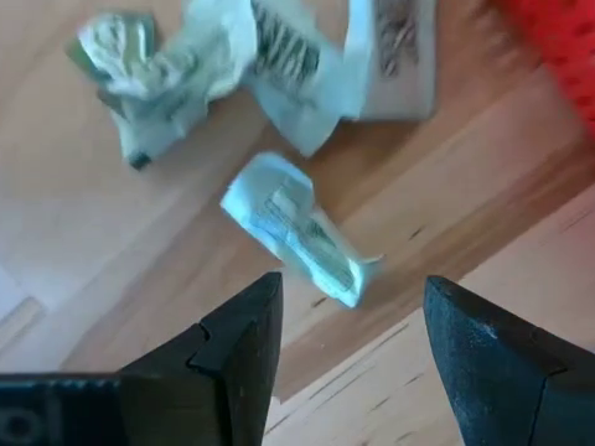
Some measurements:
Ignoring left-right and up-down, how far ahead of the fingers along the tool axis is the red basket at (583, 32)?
0.009m

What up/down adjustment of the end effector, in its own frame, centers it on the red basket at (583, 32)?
up by 0.067m

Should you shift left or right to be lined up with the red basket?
right

